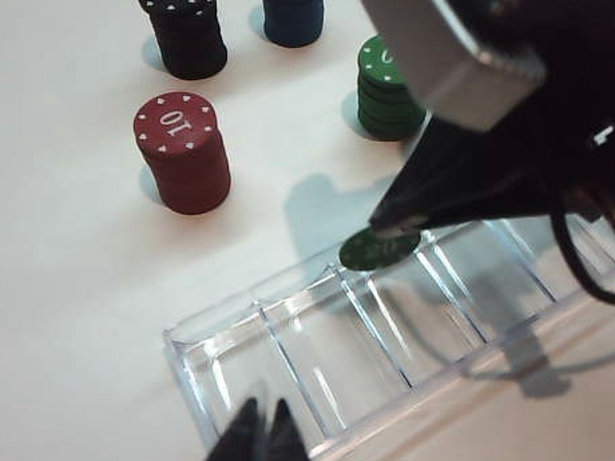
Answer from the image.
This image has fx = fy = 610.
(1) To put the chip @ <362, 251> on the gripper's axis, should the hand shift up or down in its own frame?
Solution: down
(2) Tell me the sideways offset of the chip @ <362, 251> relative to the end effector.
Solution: 2.6cm to the right
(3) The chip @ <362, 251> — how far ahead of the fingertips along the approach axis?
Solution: 16.7cm
